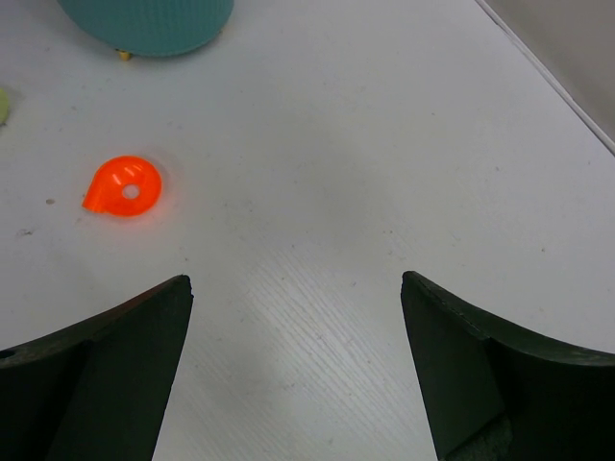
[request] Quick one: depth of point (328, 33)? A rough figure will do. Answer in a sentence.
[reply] It's about 0.38 m away.
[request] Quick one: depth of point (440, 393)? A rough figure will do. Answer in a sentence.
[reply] It's about 0.11 m away.
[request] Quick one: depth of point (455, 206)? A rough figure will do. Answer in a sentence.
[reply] It's about 0.36 m away.
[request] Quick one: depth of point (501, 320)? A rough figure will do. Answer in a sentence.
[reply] It's about 0.09 m away.
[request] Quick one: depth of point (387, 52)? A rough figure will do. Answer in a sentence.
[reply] It's about 0.39 m away.
